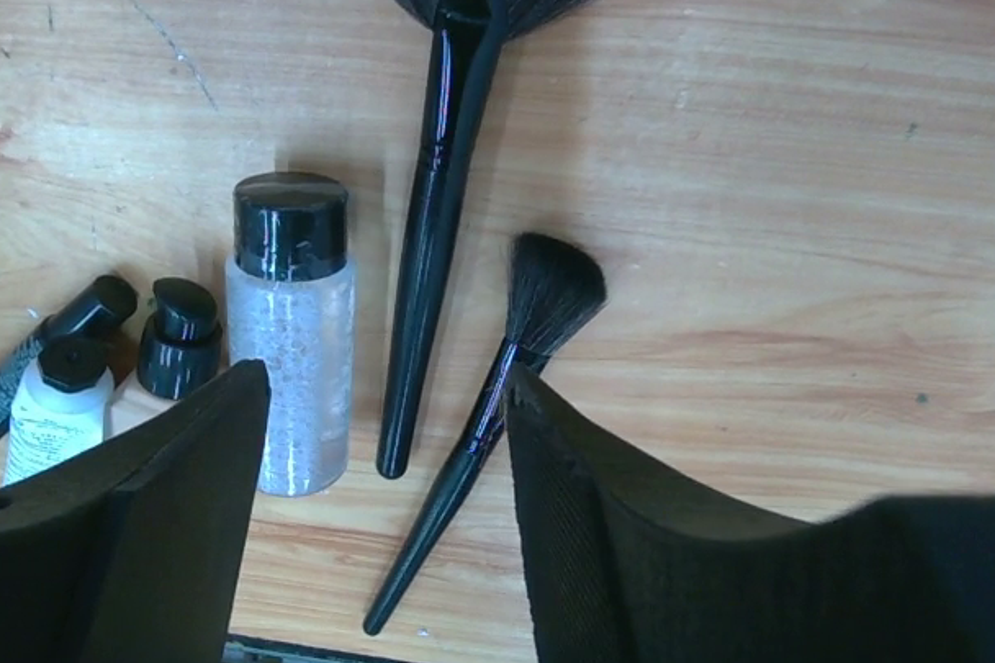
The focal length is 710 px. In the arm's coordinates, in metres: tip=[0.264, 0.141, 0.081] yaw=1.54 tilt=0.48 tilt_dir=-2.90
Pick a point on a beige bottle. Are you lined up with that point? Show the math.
Beige bottle: at (180, 341)
Going straight down, the gripper lands at: (414, 279)
Offset right in the image ≈ -0.066 m
Offset up in the image ≈ -0.017 m
Image right, in the arm's axes = (cos(yaw), sin(yaw)) = (cos(1.54), sin(1.54)) = (0.031, 1.000)
Image up, in the arm's axes = (-sin(yaw), cos(yaw)) = (-1.000, 0.031)
Move = offset right × image right + offset up × image up = -0.066 × (0.031, 1.000) + (-0.017) × (-1.000, 0.031) = (0.015, -0.067) m
Goal = tip + move = (0.264, 0.141) + (0.015, -0.067) = (0.279, 0.074) m
Distance to move = √(0.015² + (-0.067)²) = 0.069 m
Lined up (within 0.02 m)? 0.069 ≥ 0.02, so no
